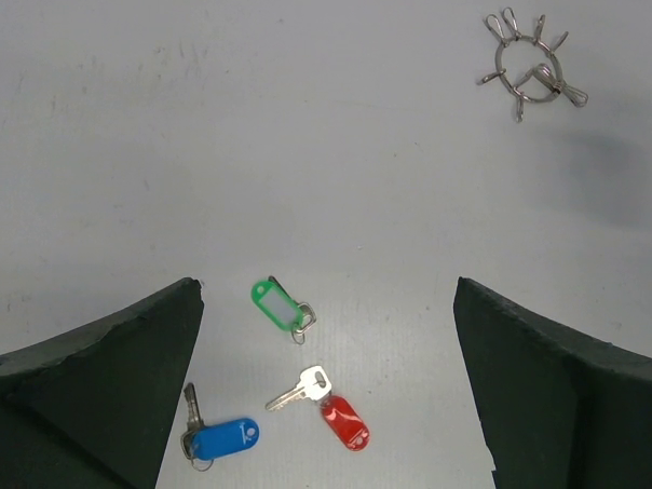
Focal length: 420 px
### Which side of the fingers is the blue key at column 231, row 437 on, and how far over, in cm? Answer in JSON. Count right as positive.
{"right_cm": -7.2}

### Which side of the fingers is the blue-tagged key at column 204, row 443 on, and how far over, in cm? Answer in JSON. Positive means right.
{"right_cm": -9.0}

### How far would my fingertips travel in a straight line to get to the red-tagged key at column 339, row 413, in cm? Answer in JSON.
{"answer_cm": 22.0}

